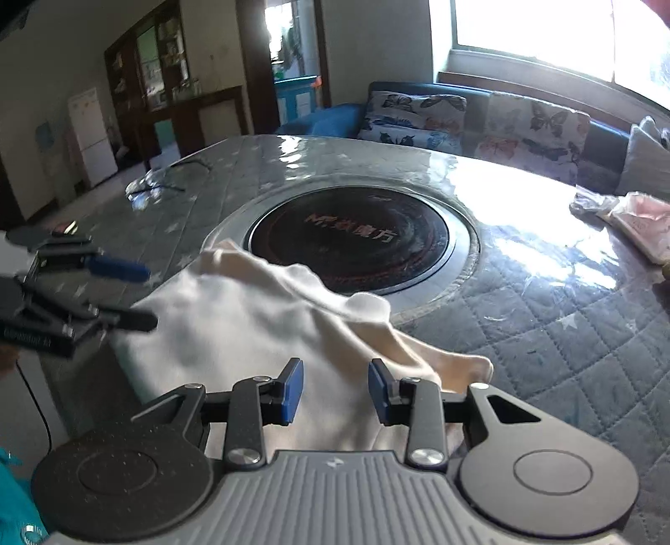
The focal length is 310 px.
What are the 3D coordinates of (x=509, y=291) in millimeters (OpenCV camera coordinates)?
(158, 1, 251)

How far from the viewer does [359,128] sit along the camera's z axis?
1.75 m

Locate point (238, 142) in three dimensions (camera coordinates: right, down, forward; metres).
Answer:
(-0.260, -0.398, 0.744)

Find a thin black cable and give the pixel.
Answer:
(168, 185)

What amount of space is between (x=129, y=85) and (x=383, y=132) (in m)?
4.02

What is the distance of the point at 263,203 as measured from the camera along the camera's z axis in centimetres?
42.4

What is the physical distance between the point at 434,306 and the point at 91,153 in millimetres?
4767

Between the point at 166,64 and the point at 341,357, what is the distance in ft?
13.36

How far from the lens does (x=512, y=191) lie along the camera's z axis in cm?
41.0

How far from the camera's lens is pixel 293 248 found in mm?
331

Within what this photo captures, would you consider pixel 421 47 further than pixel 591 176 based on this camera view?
Yes

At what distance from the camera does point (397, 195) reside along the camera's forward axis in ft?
1.36

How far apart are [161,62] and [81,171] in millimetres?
1896

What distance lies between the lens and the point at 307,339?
20.8 centimetres

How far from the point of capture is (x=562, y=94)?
1484mm

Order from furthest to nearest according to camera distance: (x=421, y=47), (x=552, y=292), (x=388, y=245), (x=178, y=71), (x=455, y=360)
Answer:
(x=178, y=71) > (x=421, y=47) > (x=388, y=245) > (x=552, y=292) > (x=455, y=360)

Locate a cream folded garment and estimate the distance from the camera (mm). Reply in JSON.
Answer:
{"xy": [235, 319], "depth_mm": 222}

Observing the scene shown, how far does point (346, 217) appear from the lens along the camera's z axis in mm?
373

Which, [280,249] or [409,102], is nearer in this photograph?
[280,249]
